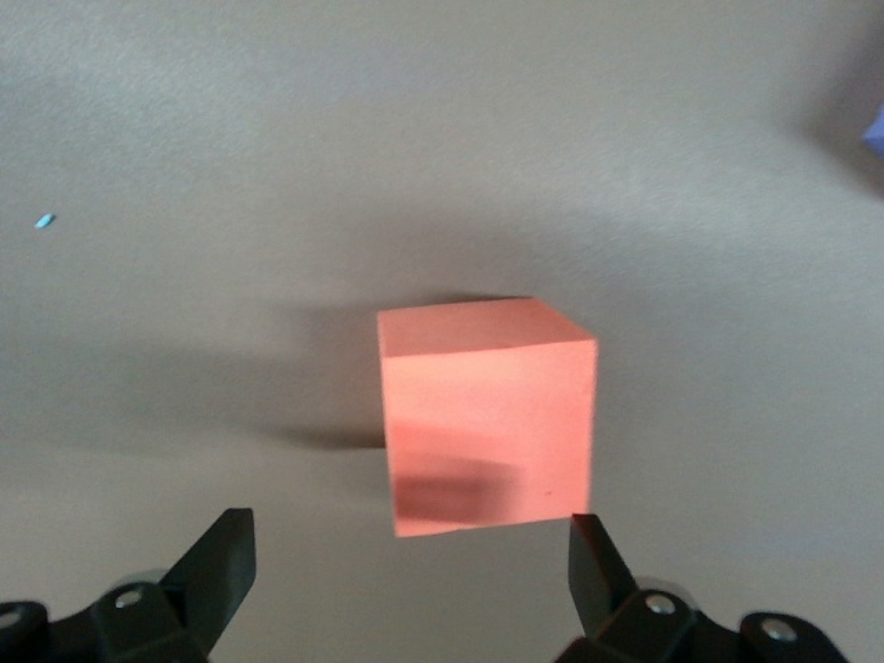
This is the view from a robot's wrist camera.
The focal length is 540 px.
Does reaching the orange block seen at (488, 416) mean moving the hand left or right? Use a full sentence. Measured against the claw, the orange block seen at (488, 416) lies right.
